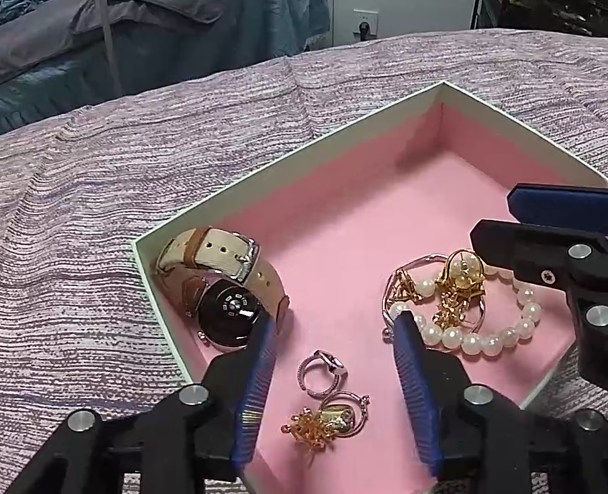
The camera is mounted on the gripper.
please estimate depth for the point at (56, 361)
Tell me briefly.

I'd estimate 6.6 inches.

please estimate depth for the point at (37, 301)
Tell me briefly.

I'd estimate 7.5 inches.

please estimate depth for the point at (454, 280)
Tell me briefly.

I'd estimate 6.7 inches.

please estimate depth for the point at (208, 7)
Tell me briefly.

I'd estimate 24.3 inches.

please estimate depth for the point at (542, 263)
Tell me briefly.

I'd estimate 4.0 inches.

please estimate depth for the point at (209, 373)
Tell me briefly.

I'd estimate 3.7 inches.

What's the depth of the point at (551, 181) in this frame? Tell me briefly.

About 6.8 inches from the camera.

